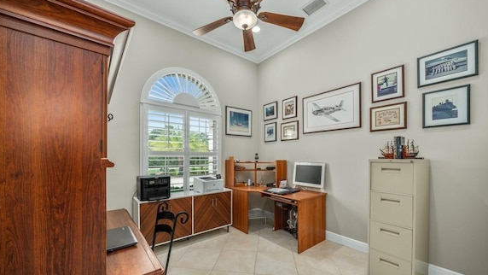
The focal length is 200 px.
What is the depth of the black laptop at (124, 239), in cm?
123.2
